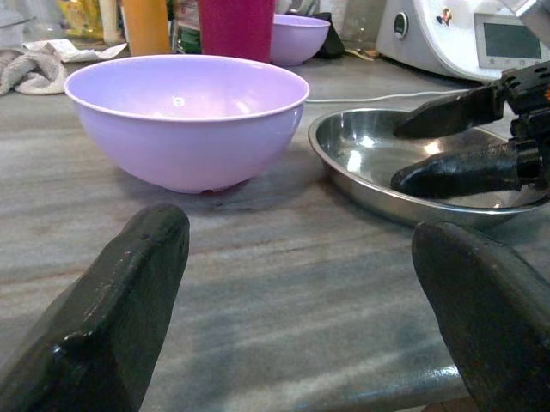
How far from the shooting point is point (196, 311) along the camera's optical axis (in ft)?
0.47

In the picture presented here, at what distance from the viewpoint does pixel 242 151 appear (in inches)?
7.01

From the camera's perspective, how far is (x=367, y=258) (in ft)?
0.59

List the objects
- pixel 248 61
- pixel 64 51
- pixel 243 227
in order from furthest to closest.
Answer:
pixel 64 51 > pixel 248 61 > pixel 243 227

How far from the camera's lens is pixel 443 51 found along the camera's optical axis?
488 mm

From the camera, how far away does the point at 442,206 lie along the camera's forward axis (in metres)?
0.17

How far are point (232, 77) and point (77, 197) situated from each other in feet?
0.46

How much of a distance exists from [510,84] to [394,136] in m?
0.08

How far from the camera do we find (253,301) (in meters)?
0.15

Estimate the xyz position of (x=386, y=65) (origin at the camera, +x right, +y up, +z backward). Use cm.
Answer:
(19.2, 24.2, -59.9)

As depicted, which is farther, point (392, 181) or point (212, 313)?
point (392, 181)

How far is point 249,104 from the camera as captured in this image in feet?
0.85

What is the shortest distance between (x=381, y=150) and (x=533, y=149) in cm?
10.2

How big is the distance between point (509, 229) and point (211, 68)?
0.23 m

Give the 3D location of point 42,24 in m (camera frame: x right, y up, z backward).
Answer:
(-0.384, 0.295, -0.563)

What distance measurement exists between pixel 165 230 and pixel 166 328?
0.03 metres

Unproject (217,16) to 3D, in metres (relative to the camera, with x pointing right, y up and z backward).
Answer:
(-0.067, 0.214, -0.391)

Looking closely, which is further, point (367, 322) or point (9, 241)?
point (9, 241)

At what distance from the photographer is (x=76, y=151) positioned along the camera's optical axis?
0.26 metres

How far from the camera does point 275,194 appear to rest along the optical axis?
22.4 centimetres

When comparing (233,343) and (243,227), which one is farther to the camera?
(243,227)

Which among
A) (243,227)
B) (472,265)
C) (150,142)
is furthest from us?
(243,227)

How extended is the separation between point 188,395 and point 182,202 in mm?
118
